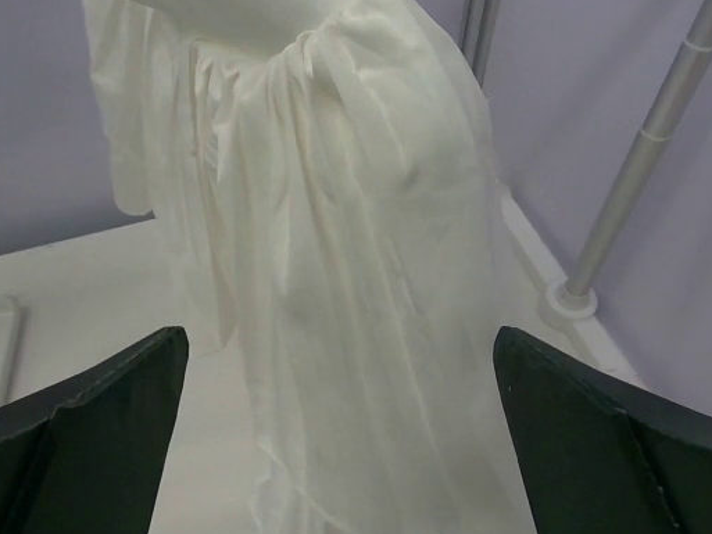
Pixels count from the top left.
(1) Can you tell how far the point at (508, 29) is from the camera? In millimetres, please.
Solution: Approximately 620 mm
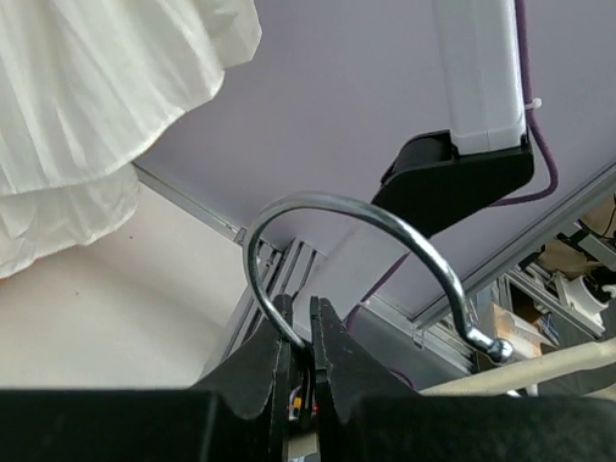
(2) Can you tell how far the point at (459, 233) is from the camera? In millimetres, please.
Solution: Approximately 830 mm
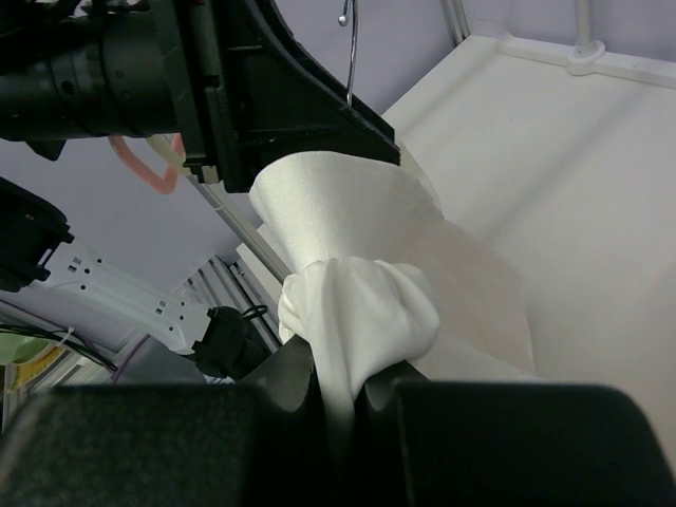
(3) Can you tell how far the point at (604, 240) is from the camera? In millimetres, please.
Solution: Approximately 526 mm
